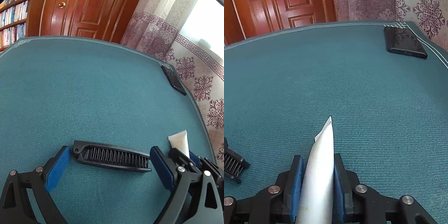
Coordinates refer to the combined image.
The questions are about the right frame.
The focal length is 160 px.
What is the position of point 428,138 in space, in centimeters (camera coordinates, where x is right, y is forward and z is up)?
(9.0, 13.0, -2.4)

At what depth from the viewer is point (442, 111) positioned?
0.495ft

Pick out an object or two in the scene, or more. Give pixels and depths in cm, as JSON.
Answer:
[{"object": "mat", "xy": [368, 102], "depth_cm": 16.7}, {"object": "black phone", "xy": [405, 43], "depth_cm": 26.1}, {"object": "white tube", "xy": [322, 190], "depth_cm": 8.8}, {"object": "comb", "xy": [228, 163], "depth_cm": 11.1}]

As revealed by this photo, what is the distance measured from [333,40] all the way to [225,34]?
38.33 inches

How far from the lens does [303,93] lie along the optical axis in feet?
0.614

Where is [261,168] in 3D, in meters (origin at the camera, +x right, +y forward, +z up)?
(-0.067, 0.122, -0.051)

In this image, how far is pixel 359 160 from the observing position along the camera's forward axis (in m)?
0.123

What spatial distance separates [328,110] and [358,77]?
0.068 m

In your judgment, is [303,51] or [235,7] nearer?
[303,51]

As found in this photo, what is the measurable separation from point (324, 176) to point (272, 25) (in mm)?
1184

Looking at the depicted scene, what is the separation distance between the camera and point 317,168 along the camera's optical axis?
0.095 metres

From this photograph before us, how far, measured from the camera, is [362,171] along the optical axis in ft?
0.381

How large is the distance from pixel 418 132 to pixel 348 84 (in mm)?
101

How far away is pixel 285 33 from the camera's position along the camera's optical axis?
39.2 centimetres

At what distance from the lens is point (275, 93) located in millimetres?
194

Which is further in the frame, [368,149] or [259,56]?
[259,56]

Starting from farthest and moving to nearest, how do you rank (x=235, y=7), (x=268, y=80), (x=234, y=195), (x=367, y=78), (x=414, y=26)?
(x=235, y=7) > (x=414, y=26) > (x=268, y=80) > (x=367, y=78) > (x=234, y=195)

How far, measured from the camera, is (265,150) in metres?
0.134
